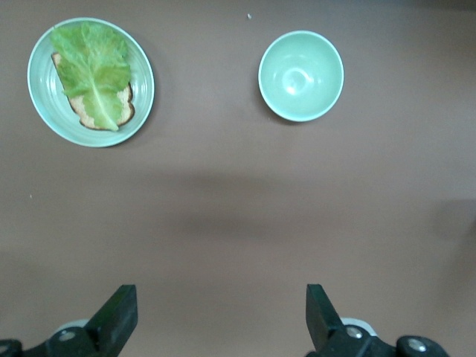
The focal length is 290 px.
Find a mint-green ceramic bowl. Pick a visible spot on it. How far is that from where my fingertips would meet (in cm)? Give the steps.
Where the fingertips would meet: at (222, 290), depth ≈ 16.4 cm
Mint-green ceramic bowl: at (301, 68), depth ≈ 48.0 cm
Forward = object depth - fingertip depth = 48.0 - 16.4 = 31.6 cm
Right of the fingertips ≈ 11.3 cm
Down from the fingertips ≈ -25.1 cm
Total distance = sqrt(forward^2 + right^2 + down^2) = sqrt(31.6^2 + 11.3^2 + (-25.1)^2) = 41.9 cm
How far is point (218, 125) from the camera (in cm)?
50.4
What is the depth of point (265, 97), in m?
0.45
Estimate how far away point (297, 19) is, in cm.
47.8
